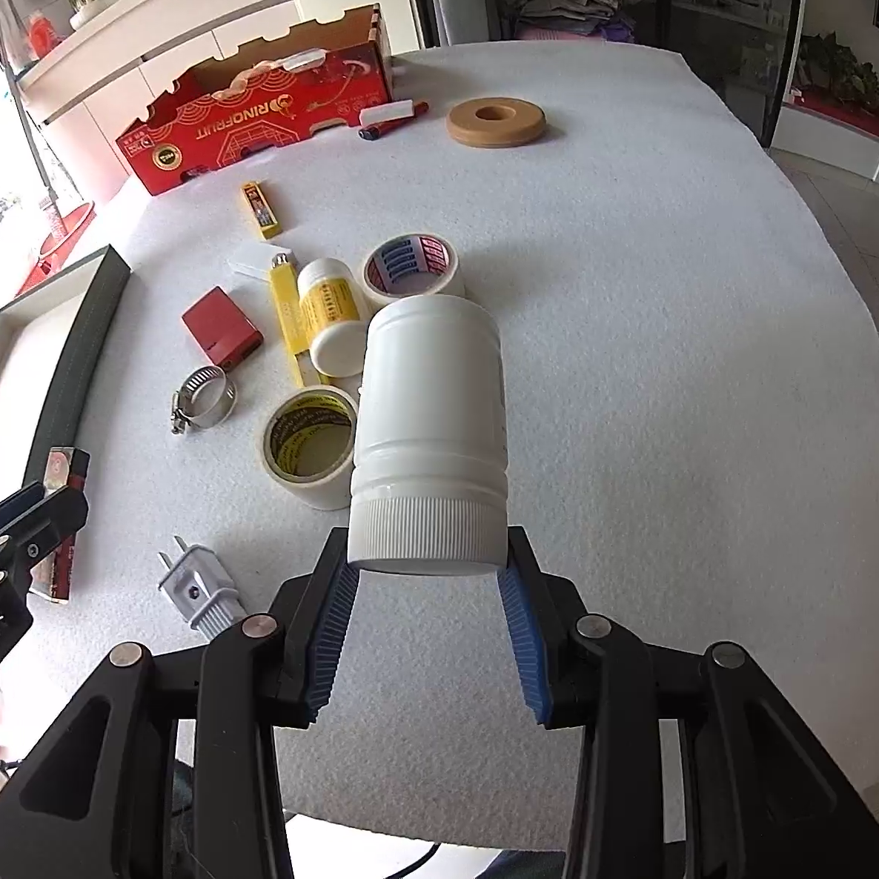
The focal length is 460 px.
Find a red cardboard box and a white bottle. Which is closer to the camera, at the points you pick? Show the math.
Red cardboard box: at (198, 127), depth ≈ 34.5 cm
White bottle: at (429, 445), depth ≈ 10.3 cm
Depths: 10.3 < 34.5
Closer to the camera: white bottle
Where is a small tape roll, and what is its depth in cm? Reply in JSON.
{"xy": [305, 452], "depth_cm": 21.6}
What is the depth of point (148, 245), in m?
0.35
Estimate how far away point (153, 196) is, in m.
0.41
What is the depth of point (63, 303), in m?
0.33
